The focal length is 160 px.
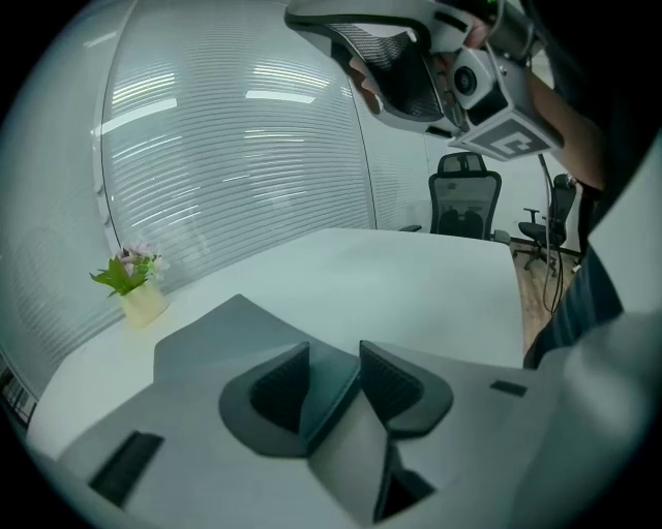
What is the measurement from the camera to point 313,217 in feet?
1.995

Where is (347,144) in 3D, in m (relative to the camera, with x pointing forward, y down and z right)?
(0.622, -0.562, 0.069)

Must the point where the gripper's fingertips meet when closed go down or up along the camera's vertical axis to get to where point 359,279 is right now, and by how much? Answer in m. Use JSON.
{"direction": "up", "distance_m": 0.029}

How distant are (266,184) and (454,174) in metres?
1.087

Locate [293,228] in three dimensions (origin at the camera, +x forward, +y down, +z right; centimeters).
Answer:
(56.5, -13.2, -14.6)

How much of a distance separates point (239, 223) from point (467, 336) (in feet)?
1.873

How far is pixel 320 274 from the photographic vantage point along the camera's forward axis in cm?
27.8

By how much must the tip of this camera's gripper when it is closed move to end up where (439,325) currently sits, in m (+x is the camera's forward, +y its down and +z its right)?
(0.021, 0.008, 0.098)

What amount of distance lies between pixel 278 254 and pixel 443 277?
0.399 meters

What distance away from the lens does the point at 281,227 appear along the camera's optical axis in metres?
0.536

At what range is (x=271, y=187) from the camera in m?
0.480

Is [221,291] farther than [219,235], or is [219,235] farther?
[219,235]

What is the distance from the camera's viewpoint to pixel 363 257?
0.307 meters

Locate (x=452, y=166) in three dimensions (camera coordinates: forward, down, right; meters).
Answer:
(0.751, -0.621, 0.765)

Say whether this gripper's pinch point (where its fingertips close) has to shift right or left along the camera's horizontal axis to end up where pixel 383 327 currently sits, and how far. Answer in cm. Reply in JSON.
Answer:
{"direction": "right", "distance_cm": 4.4}

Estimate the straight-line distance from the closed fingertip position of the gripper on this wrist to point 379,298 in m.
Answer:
0.096

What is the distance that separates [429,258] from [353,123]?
781 mm

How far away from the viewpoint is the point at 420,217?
1.171m

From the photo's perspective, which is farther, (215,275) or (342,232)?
(342,232)

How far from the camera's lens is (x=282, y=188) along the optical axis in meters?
0.504

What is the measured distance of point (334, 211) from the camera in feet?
2.178

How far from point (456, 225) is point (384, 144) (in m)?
0.719

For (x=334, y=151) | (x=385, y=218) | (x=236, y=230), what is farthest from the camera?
(x=385, y=218)

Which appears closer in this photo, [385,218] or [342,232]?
[342,232]

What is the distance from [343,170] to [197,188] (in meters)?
0.577

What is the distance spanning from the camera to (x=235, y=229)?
1.444 feet

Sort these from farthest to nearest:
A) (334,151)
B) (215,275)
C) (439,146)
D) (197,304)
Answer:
(439,146)
(334,151)
(215,275)
(197,304)
